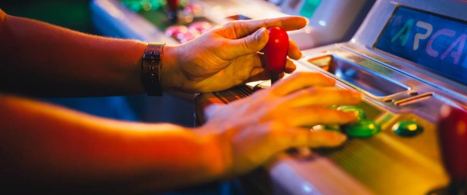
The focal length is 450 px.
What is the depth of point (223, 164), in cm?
37.8
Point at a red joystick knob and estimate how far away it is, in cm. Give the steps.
Pixel: (276, 51)
Opposite edges: (273, 82), (278, 27)
Size in the image = √((278 − 273)² + (82 − 27)²) = 55 px
Actual size ≈ 5.8 cm
Depth = focal length × actual size / size in the image = 450 × 5.8 / 55 = 47.5 cm
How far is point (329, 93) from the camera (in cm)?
40.1
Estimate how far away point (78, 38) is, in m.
0.573
